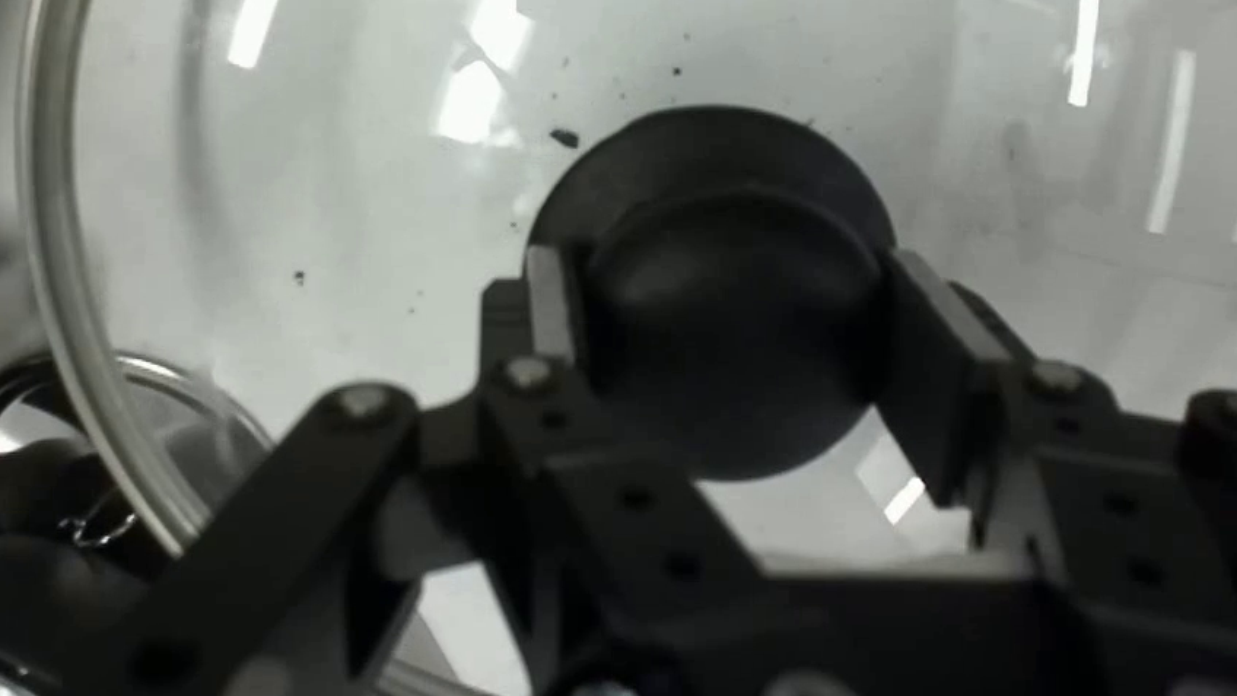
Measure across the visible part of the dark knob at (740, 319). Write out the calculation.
Physical span ≈ 5.9 cm
Edge pixels: (666, 110), (794, 468)
Span in pixels = √((794 − 666)² + (468 − 110)²) = 380 px
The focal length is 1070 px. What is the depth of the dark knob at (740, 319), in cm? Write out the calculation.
Depth = focal length × physical span ÷ span in pixels = 1070 × 5.9 ÷ 380 = 16.6 cm
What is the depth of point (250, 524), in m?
0.098
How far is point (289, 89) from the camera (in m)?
0.250
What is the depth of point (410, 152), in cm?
25.3
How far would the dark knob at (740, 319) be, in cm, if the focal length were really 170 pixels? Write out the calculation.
Depth = focal length × physical span ÷ span in pixels = 170 × 5.9 ÷ 380 = 2.6 cm
